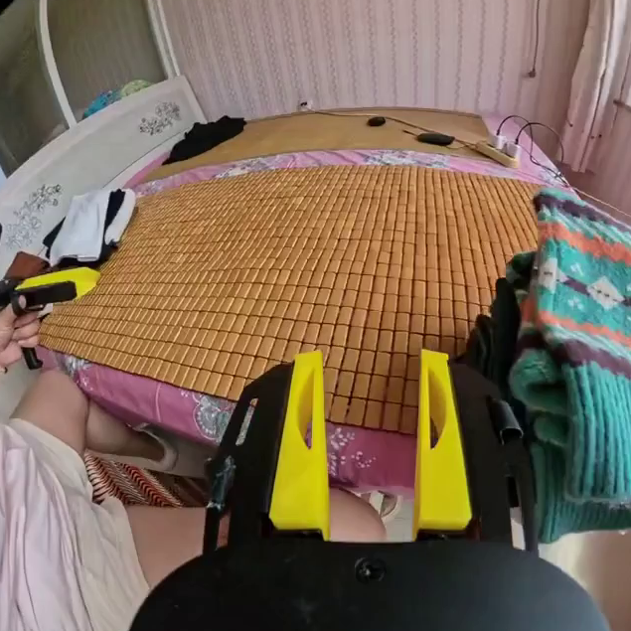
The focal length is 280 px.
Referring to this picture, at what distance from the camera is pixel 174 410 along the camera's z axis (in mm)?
460

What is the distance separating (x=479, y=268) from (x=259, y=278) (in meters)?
0.45

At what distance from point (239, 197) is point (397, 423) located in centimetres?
86.6

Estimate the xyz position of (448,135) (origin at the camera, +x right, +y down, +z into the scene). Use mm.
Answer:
(554, -849, 1050)

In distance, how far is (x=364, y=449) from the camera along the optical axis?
1.123 feet

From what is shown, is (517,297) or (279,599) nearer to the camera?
(279,599)

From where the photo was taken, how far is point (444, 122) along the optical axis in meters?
1.20

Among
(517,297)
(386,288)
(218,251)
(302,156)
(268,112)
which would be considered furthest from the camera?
(268,112)

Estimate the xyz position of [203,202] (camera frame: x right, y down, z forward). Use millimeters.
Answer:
(-417, -413, 963)

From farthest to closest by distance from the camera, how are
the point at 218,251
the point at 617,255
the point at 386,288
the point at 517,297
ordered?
the point at 218,251, the point at 386,288, the point at 517,297, the point at 617,255

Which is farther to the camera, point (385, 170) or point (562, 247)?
point (385, 170)

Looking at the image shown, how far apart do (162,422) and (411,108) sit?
6.475 feet

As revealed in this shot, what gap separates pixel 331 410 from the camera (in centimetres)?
36.4

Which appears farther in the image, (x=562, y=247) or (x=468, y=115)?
(x=468, y=115)

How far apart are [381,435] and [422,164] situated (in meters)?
0.90

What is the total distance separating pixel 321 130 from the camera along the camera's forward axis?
1.28 metres

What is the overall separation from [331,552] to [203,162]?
5.488ft

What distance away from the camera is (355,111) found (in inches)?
58.80

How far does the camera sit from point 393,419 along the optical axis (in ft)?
1.14

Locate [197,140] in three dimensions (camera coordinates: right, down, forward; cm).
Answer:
(-79.4, -111.7, 157.2)

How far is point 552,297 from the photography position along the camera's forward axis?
0.586 ft

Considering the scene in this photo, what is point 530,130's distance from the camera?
129.5 cm

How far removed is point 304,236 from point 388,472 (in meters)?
0.54
